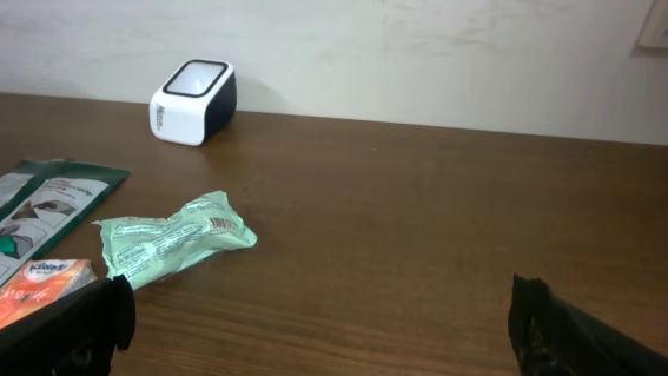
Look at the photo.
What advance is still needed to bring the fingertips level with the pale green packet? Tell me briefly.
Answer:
Approx. 17.3 cm.
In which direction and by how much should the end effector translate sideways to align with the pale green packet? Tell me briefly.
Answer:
12.5 cm to the left, more or less.
